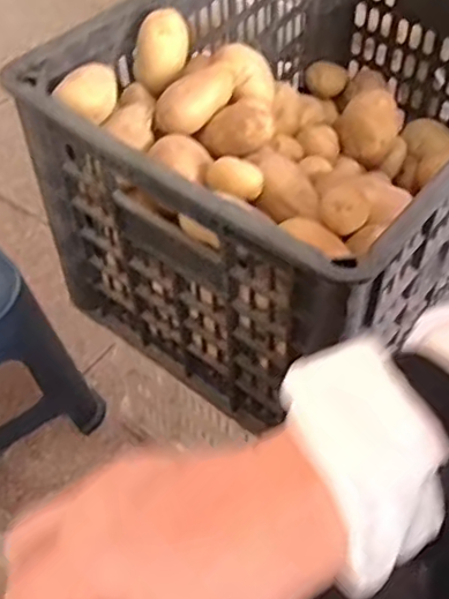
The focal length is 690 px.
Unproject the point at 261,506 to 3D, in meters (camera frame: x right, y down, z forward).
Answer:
(0.014, 0.073, 0.247)

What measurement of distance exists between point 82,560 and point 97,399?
721 mm

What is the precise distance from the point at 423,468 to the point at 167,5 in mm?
505

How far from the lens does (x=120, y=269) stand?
641 mm

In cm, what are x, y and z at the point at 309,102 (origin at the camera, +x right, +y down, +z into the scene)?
(9.2, -21.1, 73.1)

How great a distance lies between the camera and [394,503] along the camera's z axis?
243 millimetres

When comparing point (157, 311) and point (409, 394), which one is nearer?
point (409, 394)

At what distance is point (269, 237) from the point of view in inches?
17.09

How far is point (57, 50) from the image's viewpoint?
569 mm

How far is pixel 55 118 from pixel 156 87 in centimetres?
13.3

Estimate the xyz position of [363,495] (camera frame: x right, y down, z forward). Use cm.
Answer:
(4.9, 6.8, 24.1)

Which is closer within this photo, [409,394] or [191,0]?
[409,394]

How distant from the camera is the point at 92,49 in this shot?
23.26 inches

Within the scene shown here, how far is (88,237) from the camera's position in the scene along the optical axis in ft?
2.09

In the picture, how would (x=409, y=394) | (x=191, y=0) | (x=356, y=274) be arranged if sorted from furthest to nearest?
(x=191, y=0)
(x=356, y=274)
(x=409, y=394)

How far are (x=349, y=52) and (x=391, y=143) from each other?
7.64 inches

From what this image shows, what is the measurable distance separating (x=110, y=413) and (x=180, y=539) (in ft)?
2.36

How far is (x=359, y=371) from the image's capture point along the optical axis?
0.28 m

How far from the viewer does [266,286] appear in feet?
1.61

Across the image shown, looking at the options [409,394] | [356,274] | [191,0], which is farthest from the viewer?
[191,0]

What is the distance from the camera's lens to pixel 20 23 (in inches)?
63.45

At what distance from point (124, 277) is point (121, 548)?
16.67 inches
